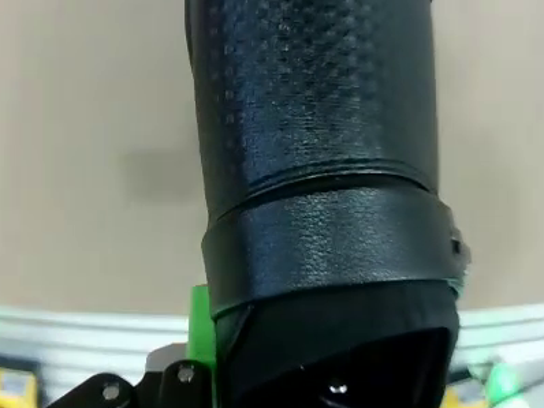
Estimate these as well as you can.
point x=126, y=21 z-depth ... 21.0 centimeters
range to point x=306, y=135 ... 10.2 centimeters
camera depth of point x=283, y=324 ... 9.4 centimeters
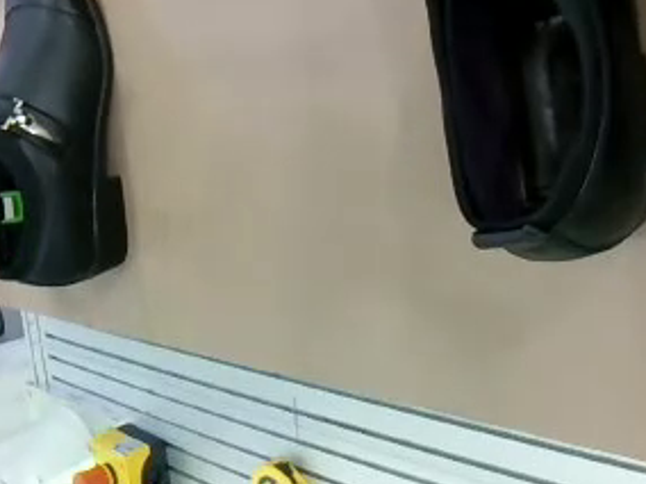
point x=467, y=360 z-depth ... 42.6 centimeters
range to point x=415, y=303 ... 44.3 centimeters
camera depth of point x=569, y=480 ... 54.9 centimeters
